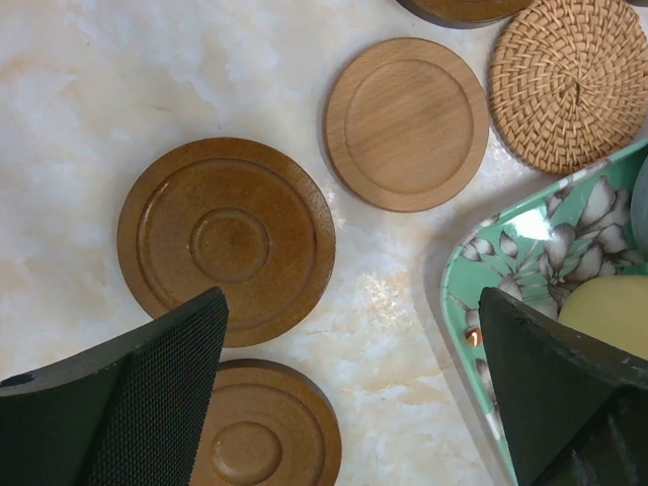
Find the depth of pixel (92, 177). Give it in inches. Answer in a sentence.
Pixel (92, 177) sits 8.9 inches from the camera.

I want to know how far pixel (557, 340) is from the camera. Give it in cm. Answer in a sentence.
Pixel (557, 340) sits 9.5 centimeters from the camera.

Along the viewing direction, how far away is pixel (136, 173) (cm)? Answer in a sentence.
Pixel (136, 173) sits 22.8 centimeters from the camera.

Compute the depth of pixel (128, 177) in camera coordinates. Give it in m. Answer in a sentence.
Pixel (128, 177) is at a depth of 0.228 meters.

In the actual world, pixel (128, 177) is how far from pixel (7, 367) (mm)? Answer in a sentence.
From pixel (128, 177) to pixel (7, 367) it is 121 millimeters.

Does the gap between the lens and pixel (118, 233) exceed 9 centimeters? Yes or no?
yes

